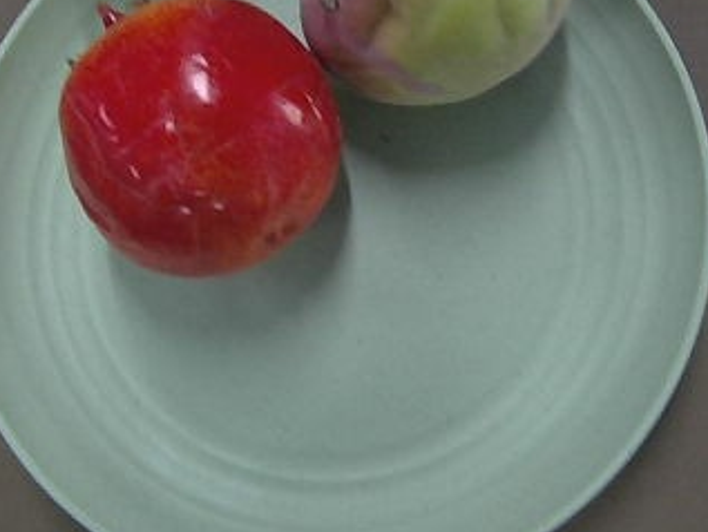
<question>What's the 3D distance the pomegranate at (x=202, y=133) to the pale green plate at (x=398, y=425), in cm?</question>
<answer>11.1</answer>
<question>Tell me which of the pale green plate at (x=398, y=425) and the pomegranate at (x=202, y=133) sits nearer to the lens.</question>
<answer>pomegranate</answer>
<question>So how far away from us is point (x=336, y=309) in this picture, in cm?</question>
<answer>32.6</answer>
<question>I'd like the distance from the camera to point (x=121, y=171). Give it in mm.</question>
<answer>272</answer>
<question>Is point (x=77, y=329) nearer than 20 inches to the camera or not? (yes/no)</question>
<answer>Yes.</answer>
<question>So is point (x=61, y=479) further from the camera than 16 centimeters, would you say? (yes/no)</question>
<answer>Yes.</answer>
